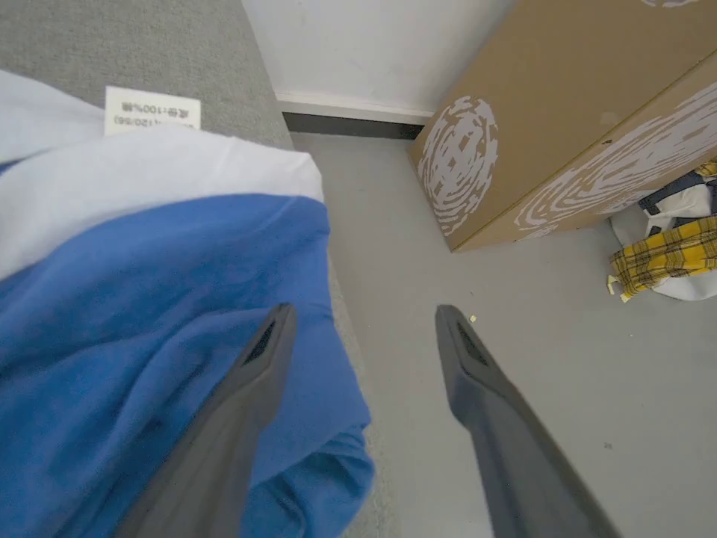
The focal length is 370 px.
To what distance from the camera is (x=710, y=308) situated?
0.829 meters

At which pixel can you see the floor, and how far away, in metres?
[562, 373], 0.569 metres

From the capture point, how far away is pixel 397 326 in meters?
0.520

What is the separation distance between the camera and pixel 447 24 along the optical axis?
20.30 inches

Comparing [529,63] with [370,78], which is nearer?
[529,63]

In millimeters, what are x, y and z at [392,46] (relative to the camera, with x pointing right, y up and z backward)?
(48, 310, -529)

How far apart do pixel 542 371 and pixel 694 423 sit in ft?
1.173

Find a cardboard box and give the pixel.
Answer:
[562,113]

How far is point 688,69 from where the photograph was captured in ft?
0.987

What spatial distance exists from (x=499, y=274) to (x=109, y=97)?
0.592 meters

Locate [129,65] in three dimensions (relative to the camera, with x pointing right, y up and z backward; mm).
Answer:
(-111, 99, -184)

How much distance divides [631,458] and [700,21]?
57.8 cm

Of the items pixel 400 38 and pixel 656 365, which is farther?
pixel 656 365

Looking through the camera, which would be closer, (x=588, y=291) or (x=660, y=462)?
(x=660, y=462)

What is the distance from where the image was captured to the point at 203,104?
19.8 cm

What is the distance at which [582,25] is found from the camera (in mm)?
374

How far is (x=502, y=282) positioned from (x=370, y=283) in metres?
0.247

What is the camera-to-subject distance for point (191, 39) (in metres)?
0.219

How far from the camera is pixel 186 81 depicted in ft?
0.652
